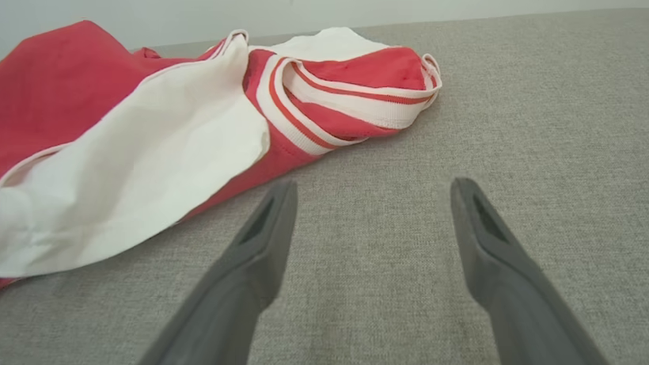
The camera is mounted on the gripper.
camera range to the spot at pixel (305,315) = 16.3 centimetres
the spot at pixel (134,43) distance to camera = 64.7 centimetres
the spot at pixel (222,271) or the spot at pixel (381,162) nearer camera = The spot at pixel (222,271)
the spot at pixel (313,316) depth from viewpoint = 16.1 centimetres
